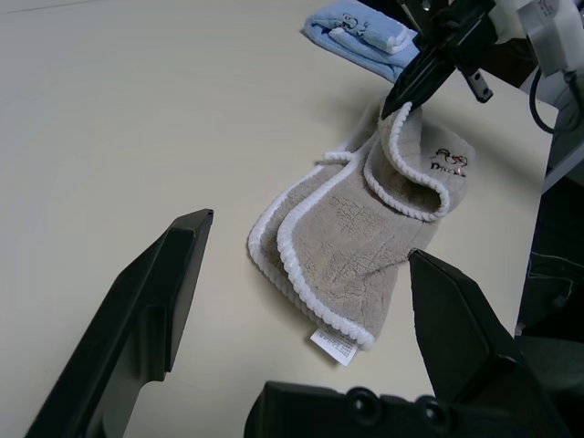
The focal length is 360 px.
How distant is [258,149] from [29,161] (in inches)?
7.53

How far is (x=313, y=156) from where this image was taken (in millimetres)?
366

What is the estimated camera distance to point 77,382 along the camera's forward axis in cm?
6.0

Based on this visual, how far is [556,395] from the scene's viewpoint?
19.77 inches

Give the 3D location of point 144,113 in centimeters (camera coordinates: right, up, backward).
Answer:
(-14.5, 10.6, -35.3)

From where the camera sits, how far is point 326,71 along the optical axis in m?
0.501

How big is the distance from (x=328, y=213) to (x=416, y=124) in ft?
0.511

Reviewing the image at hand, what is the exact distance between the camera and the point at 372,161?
35.0 centimetres

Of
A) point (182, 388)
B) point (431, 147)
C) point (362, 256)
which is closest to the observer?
point (182, 388)

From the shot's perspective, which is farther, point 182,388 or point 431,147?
point 431,147

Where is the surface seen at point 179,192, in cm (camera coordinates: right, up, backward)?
(-9.2, 2.4, -29.6)

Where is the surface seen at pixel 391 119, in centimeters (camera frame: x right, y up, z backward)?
(9.6, 9.9, -34.9)

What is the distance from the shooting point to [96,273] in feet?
0.777

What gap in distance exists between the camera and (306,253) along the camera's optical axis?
0.272 m

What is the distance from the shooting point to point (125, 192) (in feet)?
0.934

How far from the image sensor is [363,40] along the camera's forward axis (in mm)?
534

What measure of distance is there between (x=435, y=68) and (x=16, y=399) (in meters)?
0.393

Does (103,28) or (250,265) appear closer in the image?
(250,265)

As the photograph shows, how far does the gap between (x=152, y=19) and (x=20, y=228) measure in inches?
14.35

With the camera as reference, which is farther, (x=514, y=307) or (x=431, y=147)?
(x=431, y=147)

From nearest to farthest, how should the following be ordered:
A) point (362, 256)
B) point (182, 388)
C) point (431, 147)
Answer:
point (182, 388) < point (362, 256) < point (431, 147)

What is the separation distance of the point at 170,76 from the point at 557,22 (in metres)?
0.372

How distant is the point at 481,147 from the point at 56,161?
1.550ft
